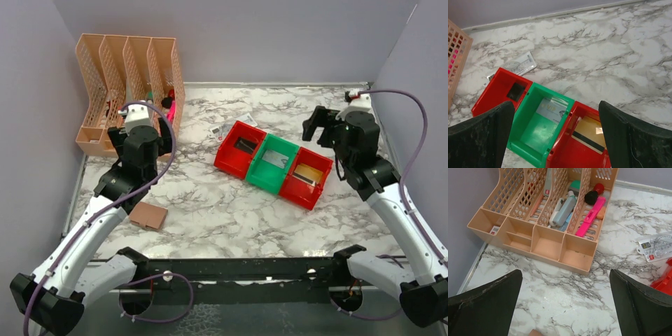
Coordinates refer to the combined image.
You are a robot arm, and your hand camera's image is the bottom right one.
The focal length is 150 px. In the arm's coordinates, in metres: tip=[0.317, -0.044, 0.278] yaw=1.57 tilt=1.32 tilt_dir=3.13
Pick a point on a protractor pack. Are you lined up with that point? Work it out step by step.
Protractor pack: at (665, 246)
Spot straight below the gripper: (568, 305)
Error right in the picture ≈ 0.292 m
Error up in the picture ≈ 0.167 m
Picture right, in the arm's axes = (cos(yaw), sin(yaw)) = (cos(1.57), sin(1.57)) = (0.001, 1.000)
Picture up, in the arm's axes = (-sin(yaw), cos(yaw)) = (-1.000, 0.001)
Move = error right × picture right + error up × picture up = 0.292 × (0.001, 1.000) + 0.167 × (-1.000, 0.001) = (-0.167, 0.292) m
Goal = tip + move = (0.317, -0.044) + (-0.167, 0.292) = (0.150, 0.248) m
Length of the move = √((-0.167)² + 0.292²) = 0.336 m
Lined up (within 0.02 m)? 0.336 ≥ 0.02, so no
